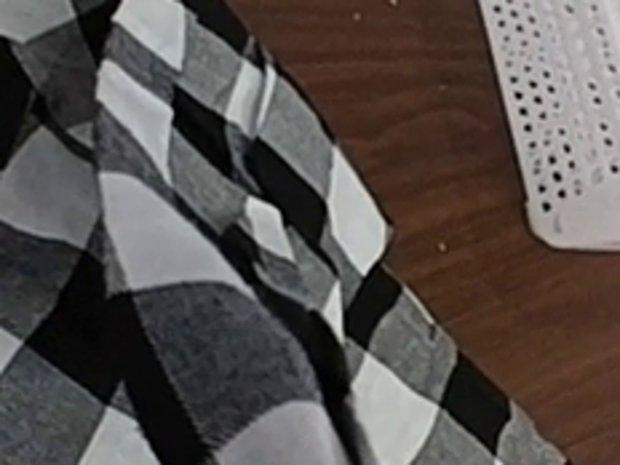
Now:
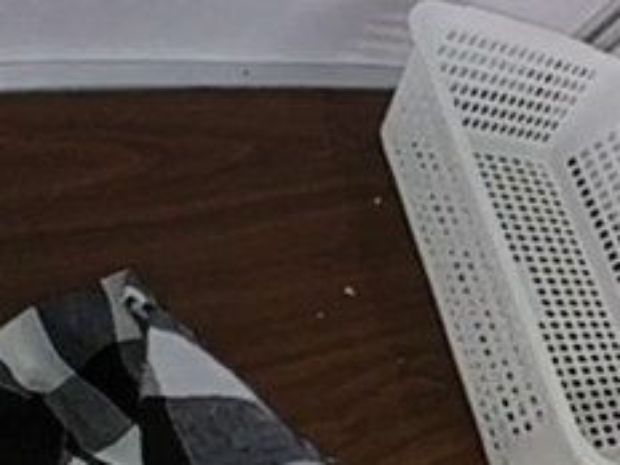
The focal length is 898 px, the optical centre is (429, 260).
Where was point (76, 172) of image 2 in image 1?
out of view
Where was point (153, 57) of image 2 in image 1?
out of view
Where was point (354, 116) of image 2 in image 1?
out of view
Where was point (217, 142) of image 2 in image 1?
out of view
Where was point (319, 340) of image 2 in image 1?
[354, 44]
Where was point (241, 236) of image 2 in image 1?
out of view
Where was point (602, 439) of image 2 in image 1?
out of view
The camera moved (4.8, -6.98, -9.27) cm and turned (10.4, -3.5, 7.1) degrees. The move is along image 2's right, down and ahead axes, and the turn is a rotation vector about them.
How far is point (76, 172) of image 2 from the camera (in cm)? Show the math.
In image 1: out of view, so can't triangulate
Depth by eye ≈ 48.6 cm
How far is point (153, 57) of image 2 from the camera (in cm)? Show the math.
In image 1: out of view, so can't triangulate
Depth by eye ≈ 57.2 cm
